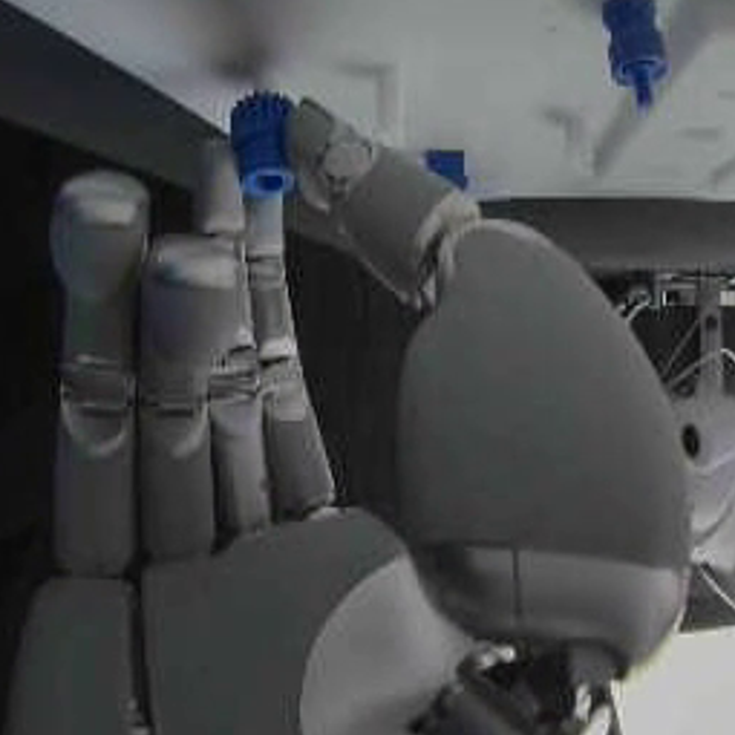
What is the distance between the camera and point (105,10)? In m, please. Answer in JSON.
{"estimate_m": 0.070}

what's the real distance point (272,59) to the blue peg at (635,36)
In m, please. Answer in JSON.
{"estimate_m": 0.102}

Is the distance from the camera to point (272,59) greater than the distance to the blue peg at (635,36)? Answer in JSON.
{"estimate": true}

